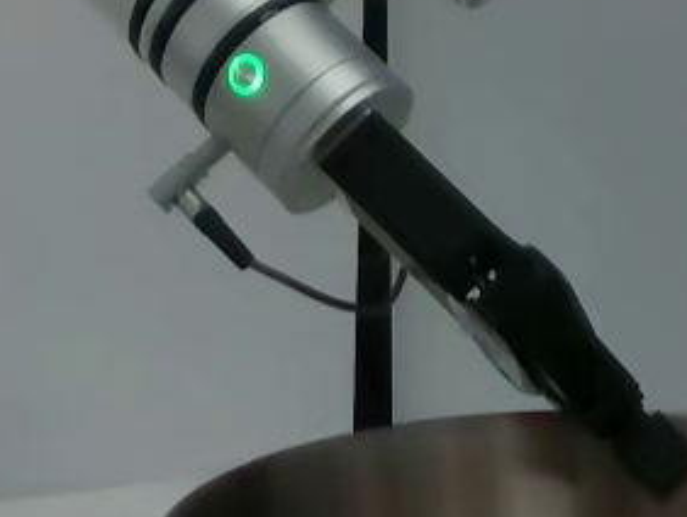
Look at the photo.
Q: How far away from the viewer does pixel <154, 98> sit in centimeters? Reply in plain English.
A: The picture puts pixel <154, 98> at a depth of 88.4 cm.
Q: Figure out whether pixel <649, 52> or pixel <200, 427> is nearer the camera. Reply in plain English.
A: Looking at pixel <200, 427> and pixel <649, 52>, what sits nearer the lens is pixel <649, 52>.
Q: Distance from camera to pixel <247, 384> minus distance to pixel <644, 274>: what is it in centimeters? Reply in plain English.
A: The difference in camera distance, pixel <247, 384> minus pixel <644, 274>, is 13.4 cm.
Q: So how far away from us is pixel <405, 330> in this picture in centimeters? Reply in plain English.
A: In camera coordinates, pixel <405, 330> has a depth of 97.8 cm.
